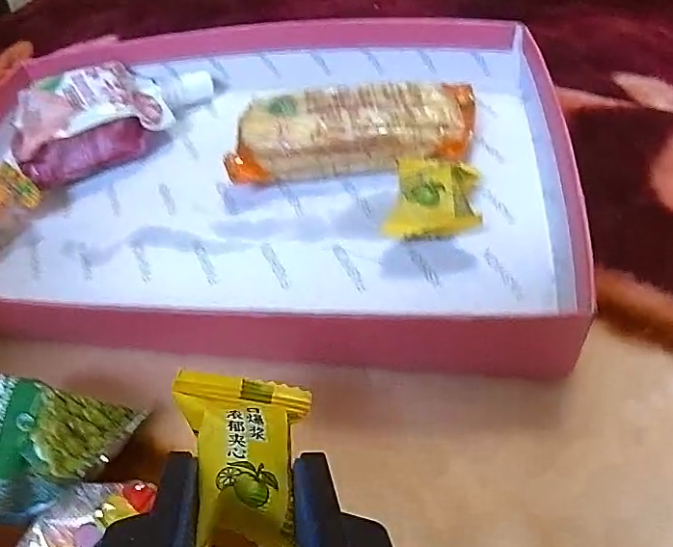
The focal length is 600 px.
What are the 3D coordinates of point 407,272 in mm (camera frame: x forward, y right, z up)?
(204, 24, 0)

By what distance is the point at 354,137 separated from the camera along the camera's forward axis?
0.224m

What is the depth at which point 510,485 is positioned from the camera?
0.502 feet

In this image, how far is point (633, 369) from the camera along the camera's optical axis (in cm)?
17.2

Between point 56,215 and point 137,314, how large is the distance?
0.109 metres

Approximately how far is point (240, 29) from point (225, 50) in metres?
0.015

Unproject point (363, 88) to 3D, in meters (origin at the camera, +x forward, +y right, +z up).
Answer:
(0.244, 0.013, 0.079)

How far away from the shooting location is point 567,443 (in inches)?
6.27

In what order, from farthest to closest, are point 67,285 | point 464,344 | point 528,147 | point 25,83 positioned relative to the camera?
point 25,83
point 528,147
point 67,285
point 464,344

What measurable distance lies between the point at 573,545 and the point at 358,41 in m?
0.239

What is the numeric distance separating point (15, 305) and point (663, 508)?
211mm

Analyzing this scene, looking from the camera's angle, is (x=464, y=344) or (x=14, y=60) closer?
(x=464, y=344)

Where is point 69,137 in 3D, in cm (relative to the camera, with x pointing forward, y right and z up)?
(23.9, -11.6, 6.2)

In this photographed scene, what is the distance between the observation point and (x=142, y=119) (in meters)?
0.251

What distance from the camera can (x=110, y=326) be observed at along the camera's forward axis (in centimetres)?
18.0

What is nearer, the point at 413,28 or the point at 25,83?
the point at 413,28

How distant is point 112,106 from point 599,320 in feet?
0.716

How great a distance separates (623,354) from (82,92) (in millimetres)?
257

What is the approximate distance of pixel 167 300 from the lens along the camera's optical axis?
8.15 inches

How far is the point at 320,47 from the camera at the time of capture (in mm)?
285

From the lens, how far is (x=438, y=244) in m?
0.211

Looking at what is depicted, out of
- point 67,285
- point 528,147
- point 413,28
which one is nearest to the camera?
point 67,285

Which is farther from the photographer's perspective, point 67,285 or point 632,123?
point 632,123
